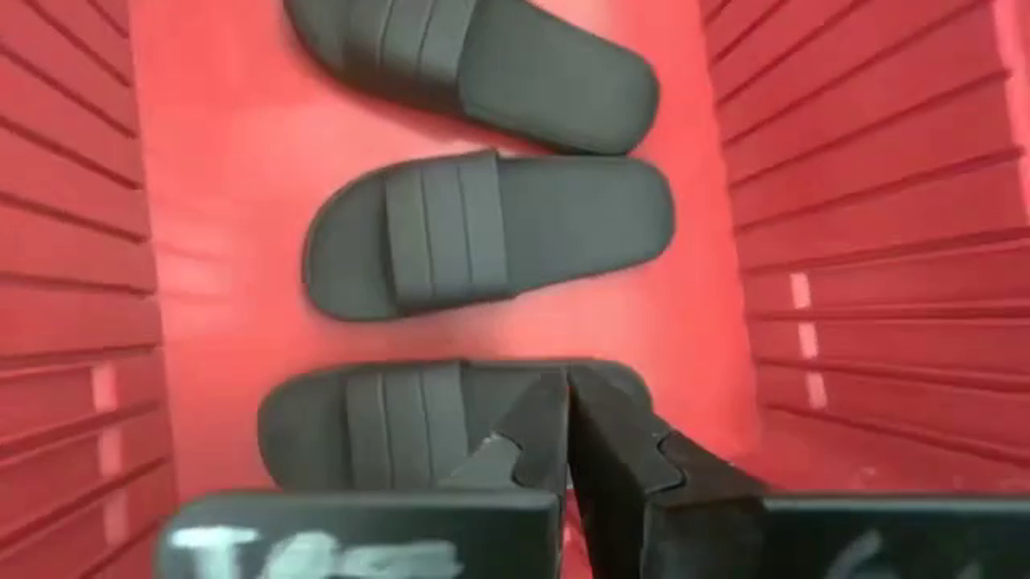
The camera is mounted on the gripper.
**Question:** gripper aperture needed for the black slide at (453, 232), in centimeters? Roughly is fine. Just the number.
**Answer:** 8

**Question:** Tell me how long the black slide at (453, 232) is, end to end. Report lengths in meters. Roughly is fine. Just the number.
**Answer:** 0.24

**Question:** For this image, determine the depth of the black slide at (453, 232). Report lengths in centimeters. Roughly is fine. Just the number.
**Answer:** 29

